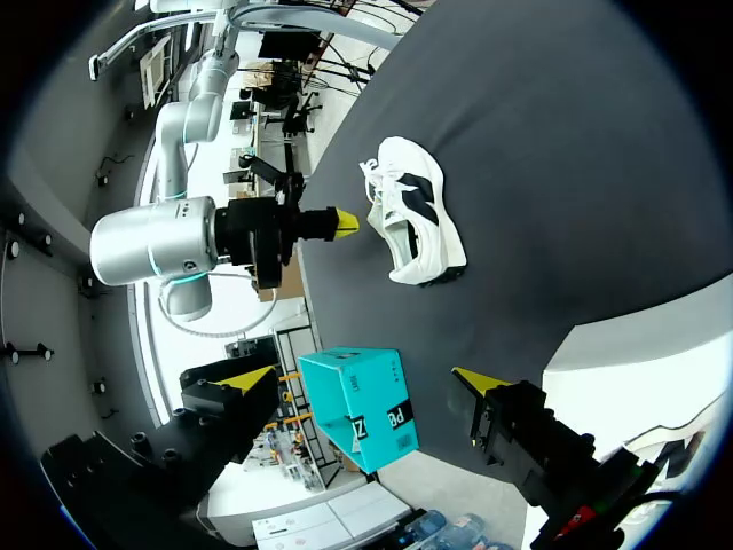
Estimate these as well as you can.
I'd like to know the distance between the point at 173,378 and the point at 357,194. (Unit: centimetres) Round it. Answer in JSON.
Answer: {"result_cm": 335}
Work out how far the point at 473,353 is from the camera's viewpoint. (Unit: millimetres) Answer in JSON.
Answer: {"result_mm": 367}
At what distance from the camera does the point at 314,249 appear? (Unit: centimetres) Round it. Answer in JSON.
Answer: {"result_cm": 98}
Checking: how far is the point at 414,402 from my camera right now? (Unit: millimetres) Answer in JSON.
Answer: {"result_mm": 520}
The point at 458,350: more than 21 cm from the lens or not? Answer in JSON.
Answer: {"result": true}
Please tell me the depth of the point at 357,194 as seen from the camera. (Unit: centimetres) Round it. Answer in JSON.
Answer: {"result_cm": 62}
